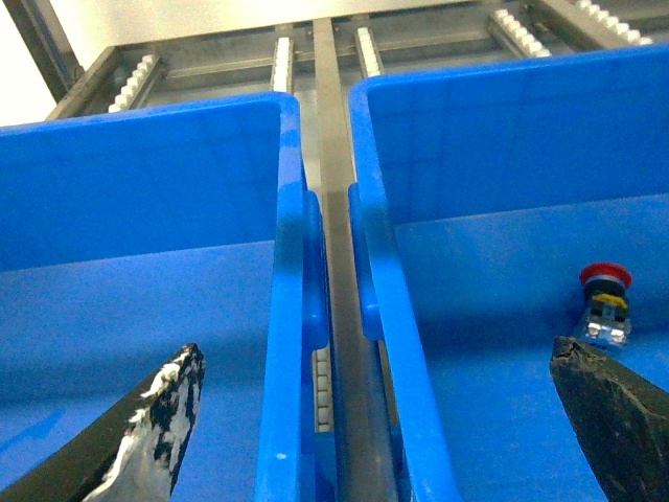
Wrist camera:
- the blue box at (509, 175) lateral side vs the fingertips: right
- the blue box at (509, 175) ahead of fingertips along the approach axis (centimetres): 31.4
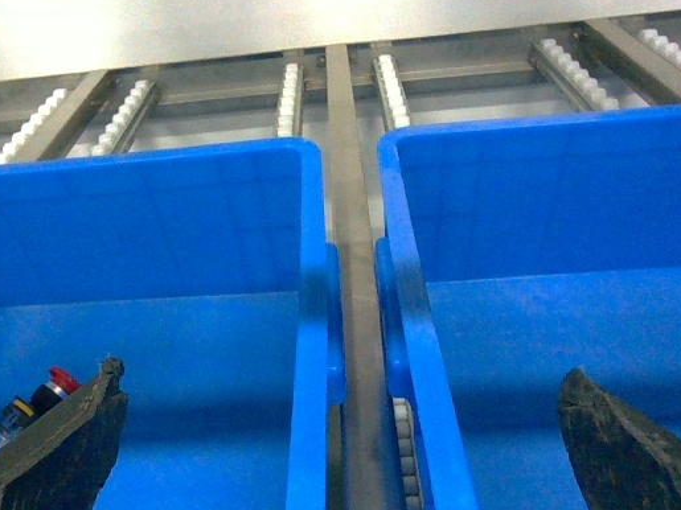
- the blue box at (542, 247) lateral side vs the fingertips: right
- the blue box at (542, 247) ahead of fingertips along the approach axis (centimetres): 34.4
